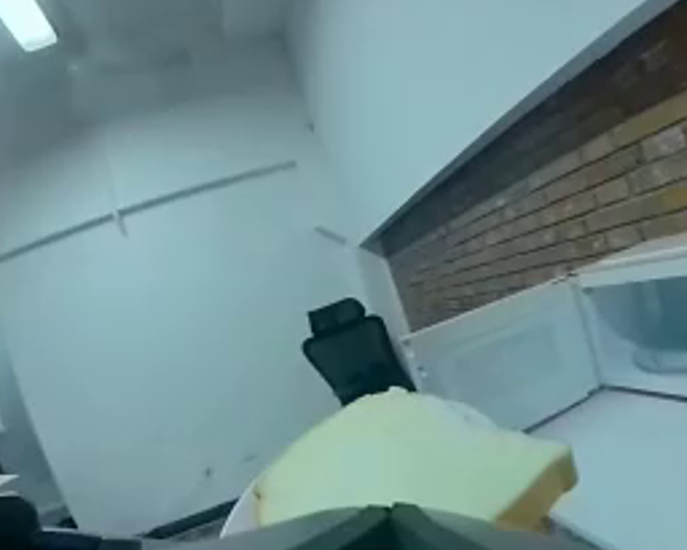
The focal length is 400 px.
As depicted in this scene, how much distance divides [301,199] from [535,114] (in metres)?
1.977

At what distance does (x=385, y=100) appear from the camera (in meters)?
1.674

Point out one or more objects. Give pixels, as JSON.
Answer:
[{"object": "bread", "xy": [403, 452]}]

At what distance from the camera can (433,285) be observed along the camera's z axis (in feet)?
7.016

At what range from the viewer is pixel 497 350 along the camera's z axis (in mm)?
691

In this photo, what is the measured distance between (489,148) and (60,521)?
3690 millimetres

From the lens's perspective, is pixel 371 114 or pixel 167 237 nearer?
pixel 371 114

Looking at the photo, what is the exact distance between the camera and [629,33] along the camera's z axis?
0.650 meters

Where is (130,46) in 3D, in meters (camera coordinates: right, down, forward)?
(-1.522, -1.604, 2.587)

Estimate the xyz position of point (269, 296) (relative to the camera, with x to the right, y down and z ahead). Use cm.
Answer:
(-50.1, 14.2, 275.0)

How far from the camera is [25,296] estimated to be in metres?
2.465

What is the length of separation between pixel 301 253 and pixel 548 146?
1.981 meters

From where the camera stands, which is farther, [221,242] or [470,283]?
[221,242]

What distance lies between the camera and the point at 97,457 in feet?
7.963

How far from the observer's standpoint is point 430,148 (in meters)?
1.432

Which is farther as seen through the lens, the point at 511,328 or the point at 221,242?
the point at 221,242

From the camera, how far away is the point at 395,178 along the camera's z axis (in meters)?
1.814

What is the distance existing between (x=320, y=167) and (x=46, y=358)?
2289mm
